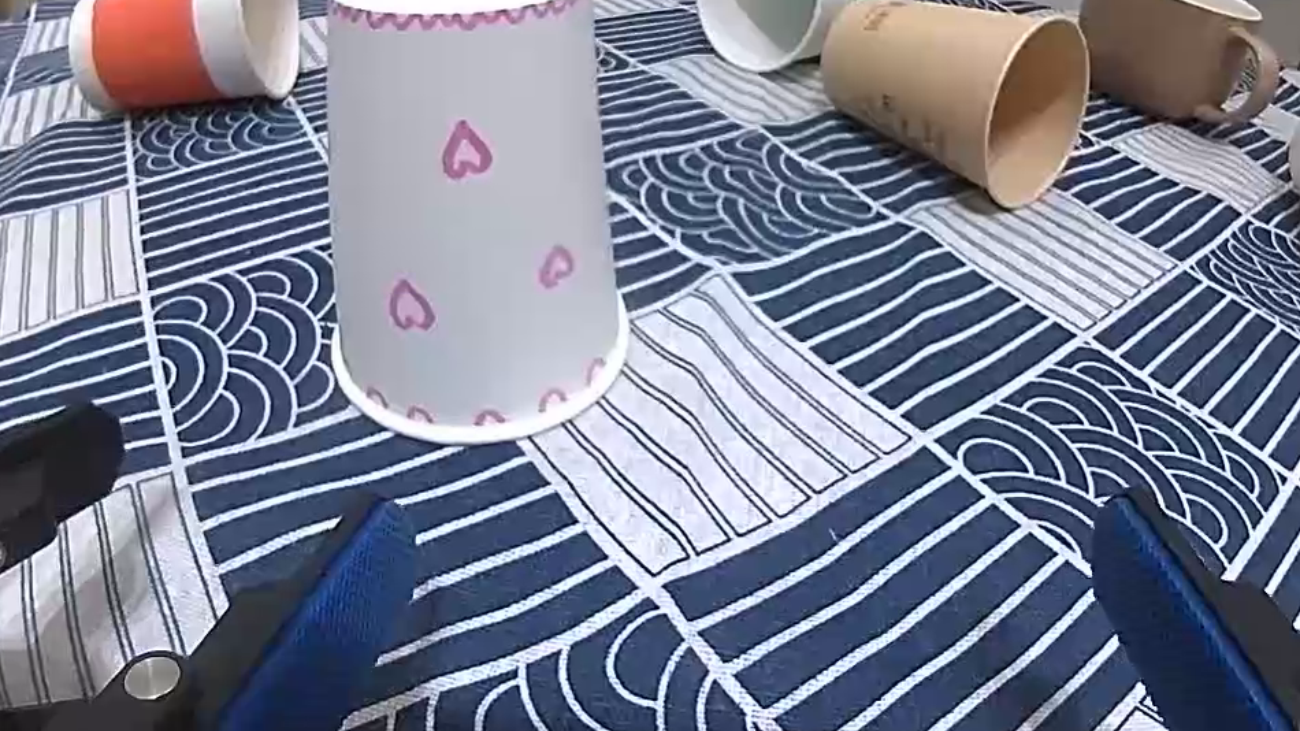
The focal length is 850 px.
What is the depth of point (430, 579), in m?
0.14
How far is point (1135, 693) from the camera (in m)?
0.13
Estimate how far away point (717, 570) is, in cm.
15.2
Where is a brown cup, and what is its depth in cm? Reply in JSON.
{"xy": [984, 91], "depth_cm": 25.8}
